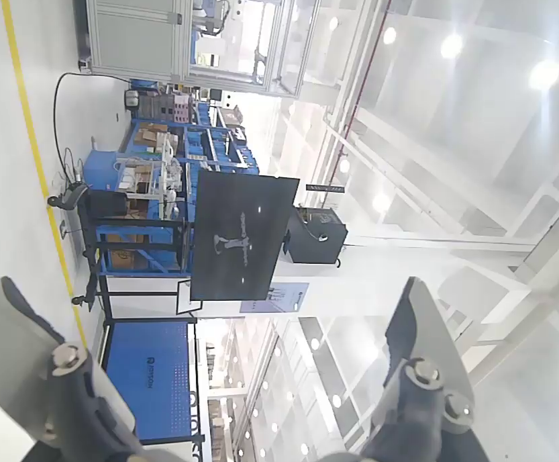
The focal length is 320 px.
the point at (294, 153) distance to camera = 7.01m
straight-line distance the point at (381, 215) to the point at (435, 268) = 1.36m
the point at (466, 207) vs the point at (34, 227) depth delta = 2.99m
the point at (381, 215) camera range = 5.56m
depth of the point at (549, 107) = 4.06m
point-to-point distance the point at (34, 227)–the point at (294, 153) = 5.69m
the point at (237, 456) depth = 5.65m
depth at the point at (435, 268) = 4.52m
